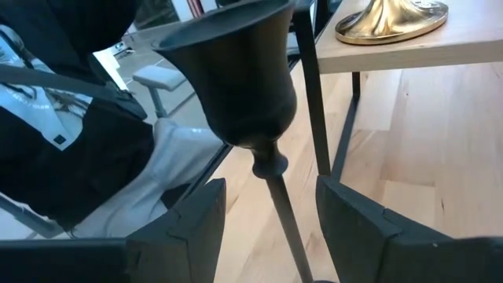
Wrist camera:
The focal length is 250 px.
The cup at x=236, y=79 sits 0.077 metres from the camera.
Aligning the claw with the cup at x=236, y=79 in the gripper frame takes 0.014 metres to the left and 0.047 metres up.
